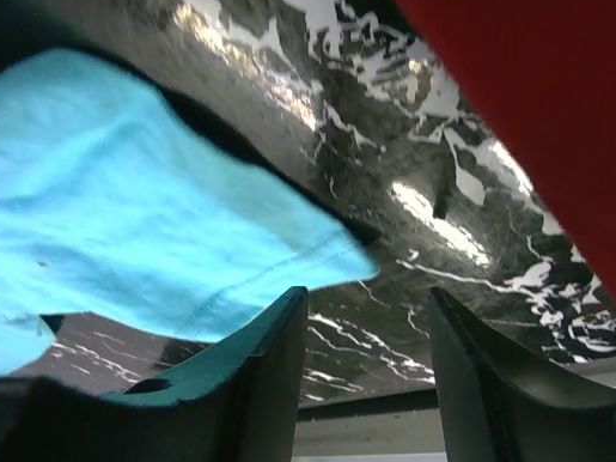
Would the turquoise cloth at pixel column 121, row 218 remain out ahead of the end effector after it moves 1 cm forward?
yes
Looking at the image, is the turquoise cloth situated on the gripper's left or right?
left
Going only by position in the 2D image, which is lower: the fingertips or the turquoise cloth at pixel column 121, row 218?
the fingertips
